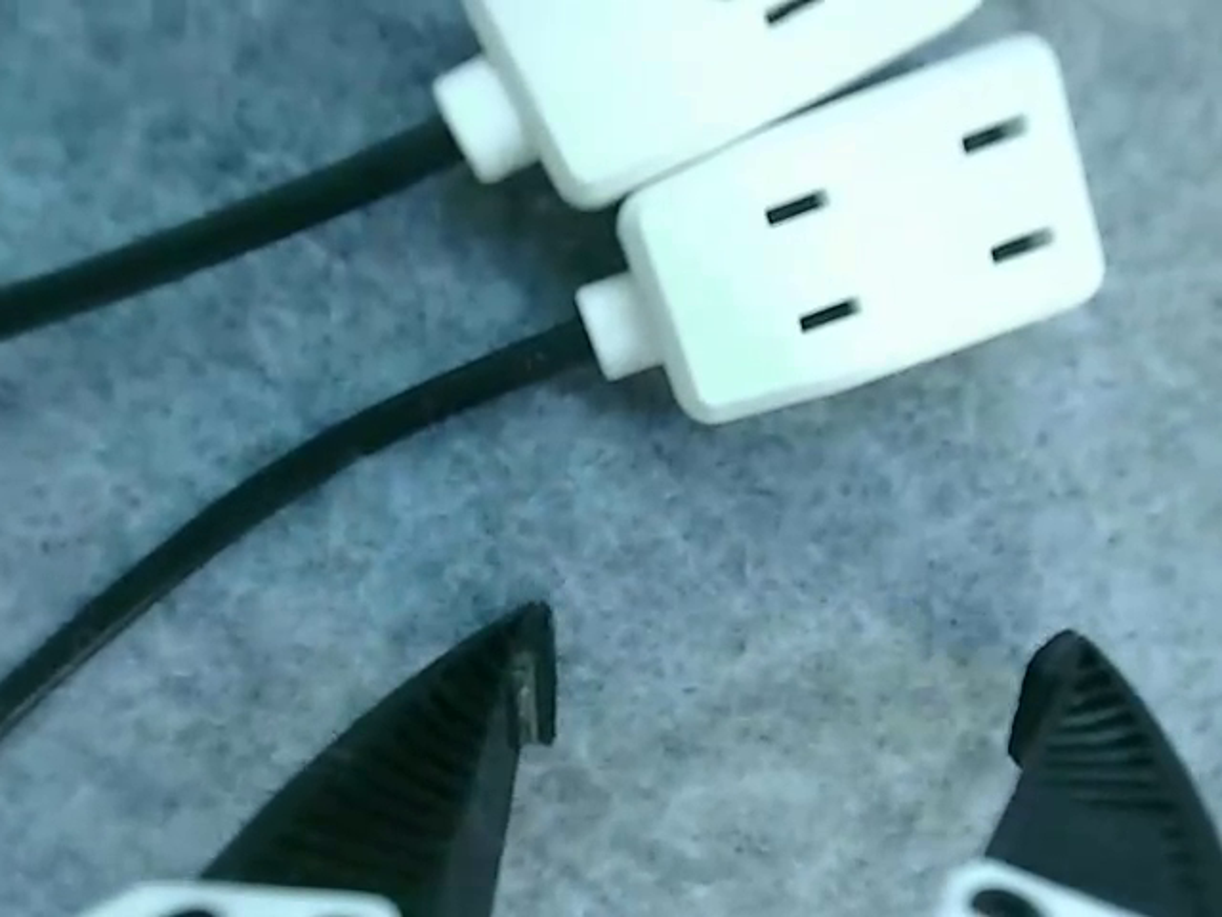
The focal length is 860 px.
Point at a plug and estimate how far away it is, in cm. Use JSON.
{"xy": [905, 224], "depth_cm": 9.0}
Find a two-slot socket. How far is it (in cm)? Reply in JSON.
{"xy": [1012, 128], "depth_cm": 8.9}
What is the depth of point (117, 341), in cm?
10.4
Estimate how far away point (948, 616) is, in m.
0.12
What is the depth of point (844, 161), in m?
0.09
